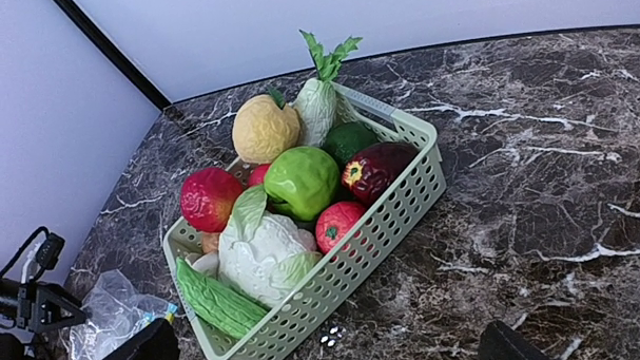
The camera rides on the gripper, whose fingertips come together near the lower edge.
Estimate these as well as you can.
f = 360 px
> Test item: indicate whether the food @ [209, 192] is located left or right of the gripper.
Left.
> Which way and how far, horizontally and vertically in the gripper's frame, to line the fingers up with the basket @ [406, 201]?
72 millimetres to the right, then 87 millimetres down.
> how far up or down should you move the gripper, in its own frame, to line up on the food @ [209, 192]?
98 millimetres down.
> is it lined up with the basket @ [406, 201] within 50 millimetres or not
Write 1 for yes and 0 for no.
0
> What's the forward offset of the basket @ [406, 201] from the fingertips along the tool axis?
219 millimetres.
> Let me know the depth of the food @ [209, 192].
364 millimetres.
